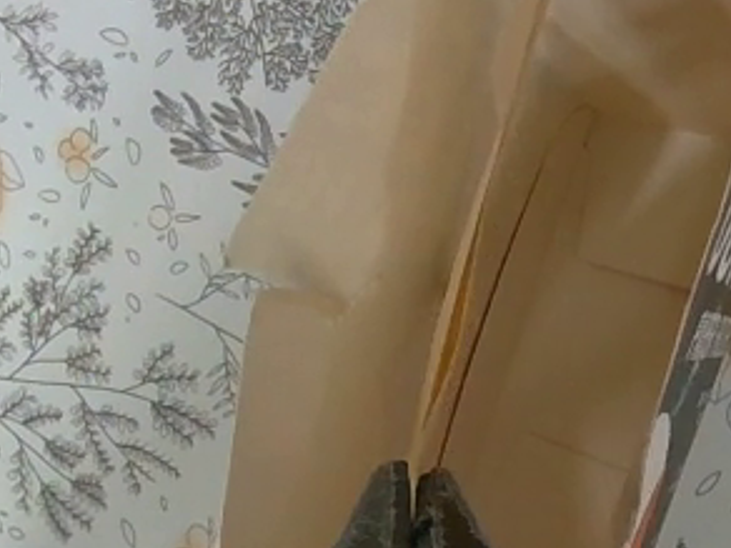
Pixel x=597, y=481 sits 26 cm from the camera.
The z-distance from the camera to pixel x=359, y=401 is 17 cm.
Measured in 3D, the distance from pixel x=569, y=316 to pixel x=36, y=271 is 19 cm.
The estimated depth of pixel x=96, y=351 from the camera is 33 cm.
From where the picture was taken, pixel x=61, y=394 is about 34 cm away.
